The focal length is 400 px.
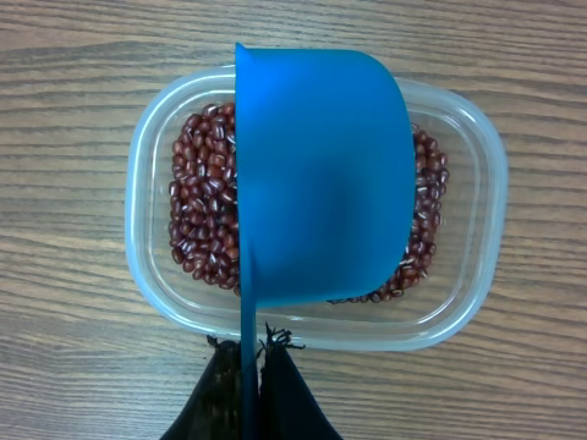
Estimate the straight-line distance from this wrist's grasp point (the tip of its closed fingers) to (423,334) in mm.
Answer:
108

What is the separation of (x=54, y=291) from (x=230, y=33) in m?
0.190

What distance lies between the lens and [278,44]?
8.81 inches

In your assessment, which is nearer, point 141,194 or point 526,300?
point 141,194

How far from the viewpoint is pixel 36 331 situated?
0.241m

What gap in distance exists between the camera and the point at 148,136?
0.162 meters

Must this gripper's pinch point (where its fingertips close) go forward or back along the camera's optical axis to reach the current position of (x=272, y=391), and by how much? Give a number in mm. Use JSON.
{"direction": "back", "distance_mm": 25}

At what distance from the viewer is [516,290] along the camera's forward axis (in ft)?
0.839

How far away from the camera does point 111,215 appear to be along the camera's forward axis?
0.233m

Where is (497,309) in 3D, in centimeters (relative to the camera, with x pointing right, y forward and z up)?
(12.6, 25.7, -5.6)

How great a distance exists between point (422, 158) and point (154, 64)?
0.512 ft

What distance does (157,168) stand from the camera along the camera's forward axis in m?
0.174

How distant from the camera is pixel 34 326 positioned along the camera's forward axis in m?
0.241

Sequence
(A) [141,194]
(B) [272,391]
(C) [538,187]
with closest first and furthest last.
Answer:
(B) [272,391] → (A) [141,194] → (C) [538,187]

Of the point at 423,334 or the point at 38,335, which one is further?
the point at 38,335

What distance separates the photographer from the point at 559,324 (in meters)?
0.261

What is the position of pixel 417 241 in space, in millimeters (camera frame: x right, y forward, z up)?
(61, 202, -11)

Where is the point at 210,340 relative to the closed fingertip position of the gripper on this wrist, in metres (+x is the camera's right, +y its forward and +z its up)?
(-0.044, 0.150, -0.041)

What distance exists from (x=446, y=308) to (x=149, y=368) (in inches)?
7.20

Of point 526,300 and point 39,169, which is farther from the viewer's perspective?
point 526,300

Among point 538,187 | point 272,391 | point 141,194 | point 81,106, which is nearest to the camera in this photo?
point 272,391

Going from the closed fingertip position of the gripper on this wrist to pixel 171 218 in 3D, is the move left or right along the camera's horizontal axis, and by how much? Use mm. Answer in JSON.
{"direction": "left", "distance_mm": 52}

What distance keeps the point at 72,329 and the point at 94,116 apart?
0.441ft

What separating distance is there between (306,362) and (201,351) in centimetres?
6.7

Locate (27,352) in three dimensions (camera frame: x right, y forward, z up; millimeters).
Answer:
(-172, 243, -86)

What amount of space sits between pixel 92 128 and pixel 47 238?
0.243 ft

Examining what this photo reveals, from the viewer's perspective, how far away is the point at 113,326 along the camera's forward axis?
0.244m
